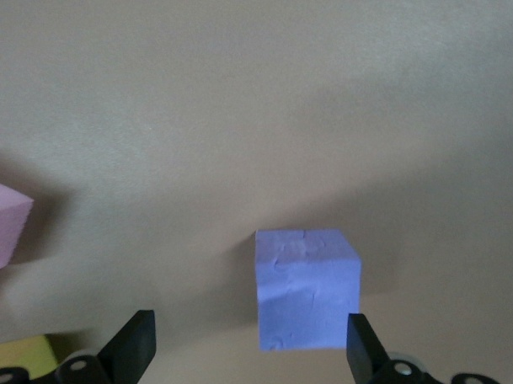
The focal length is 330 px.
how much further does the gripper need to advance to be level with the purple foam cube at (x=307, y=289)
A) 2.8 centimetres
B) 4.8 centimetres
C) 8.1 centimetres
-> A
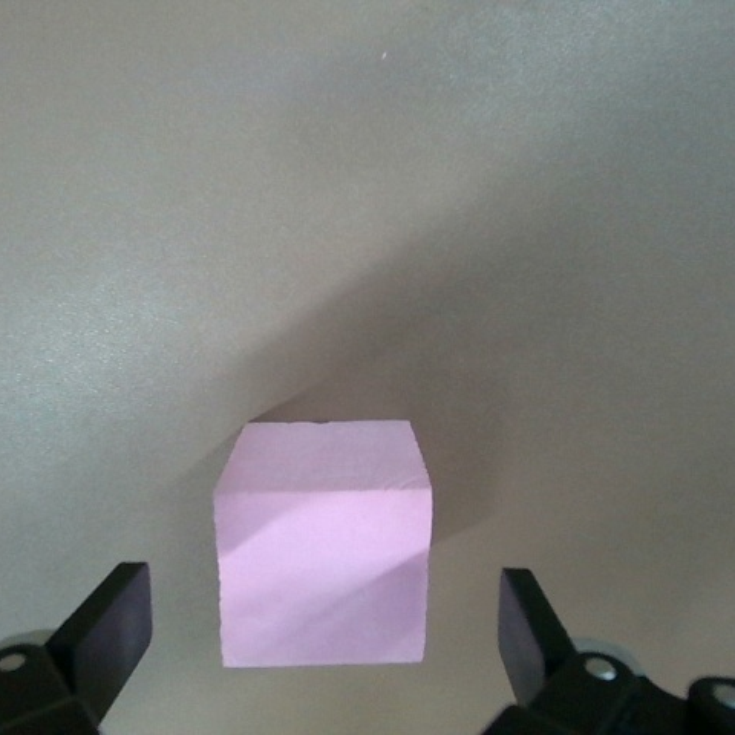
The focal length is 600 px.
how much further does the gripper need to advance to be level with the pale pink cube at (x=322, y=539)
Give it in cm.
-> 1.0 centimetres
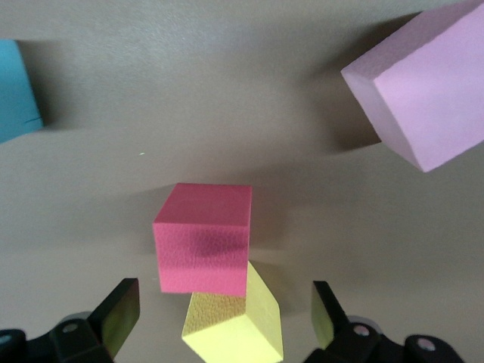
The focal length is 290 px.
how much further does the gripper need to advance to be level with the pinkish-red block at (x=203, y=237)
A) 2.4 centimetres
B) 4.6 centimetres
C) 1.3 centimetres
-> A
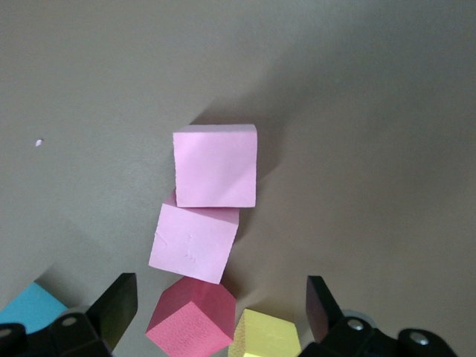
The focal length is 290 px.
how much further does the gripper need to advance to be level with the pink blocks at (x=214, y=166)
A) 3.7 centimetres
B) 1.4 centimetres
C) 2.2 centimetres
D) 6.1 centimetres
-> D
